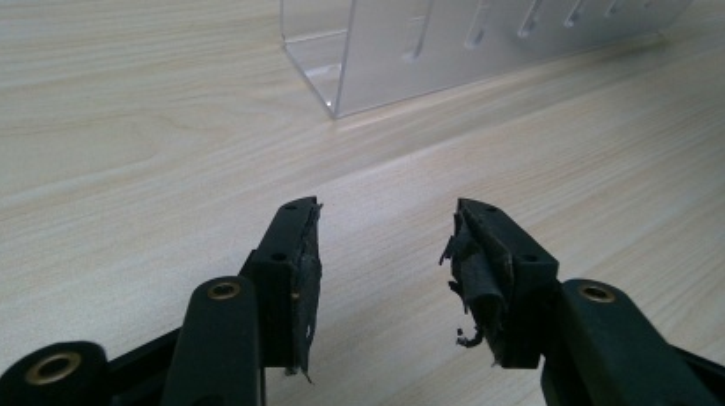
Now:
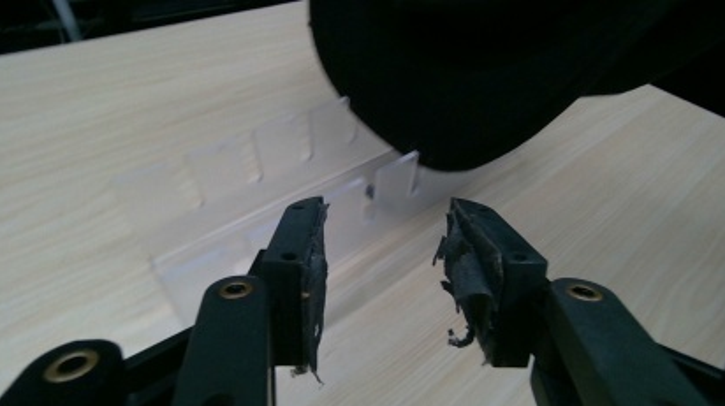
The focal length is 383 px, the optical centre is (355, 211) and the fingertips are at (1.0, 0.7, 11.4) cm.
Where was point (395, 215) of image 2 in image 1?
[521, 49]
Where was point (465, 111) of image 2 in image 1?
out of view
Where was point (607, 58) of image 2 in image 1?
out of view
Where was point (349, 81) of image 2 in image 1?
out of view
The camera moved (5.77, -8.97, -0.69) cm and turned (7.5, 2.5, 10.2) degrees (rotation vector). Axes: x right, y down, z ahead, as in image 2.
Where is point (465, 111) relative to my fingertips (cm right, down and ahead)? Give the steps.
Match in image 1: out of view, so can't triangulate
Depth: about 20.8 cm
Right of the camera = (x - centre x) * depth / focal length = (465 - 355) * 20.8 / 383 = 6.0 cm
Down from the camera = (y - centre y) * depth / focal length = (111 - 211) * 20.8 / 383 = -5.4 cm
Offset = (right, down, depth) - fingertips = (6.0, -5.4, 20.8) - (1.0, 0.7, 11.4) = (5.0, -6.1, 9.4) cm
Between the fingers? no
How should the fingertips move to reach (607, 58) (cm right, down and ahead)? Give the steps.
Match in image 1: out of view, so can't triangulate
Depth: about 15.4 cm
Right of the camera: about 10.3 cm
Down from the camera: about -6.2 cm
Offset = (right, down, depth) - fingertips = (10.3, -6.2, 15.4) - (1.0, 0.7, 11.4) = (9.3, -6.9, 4.0) cm
Between the fingers? no
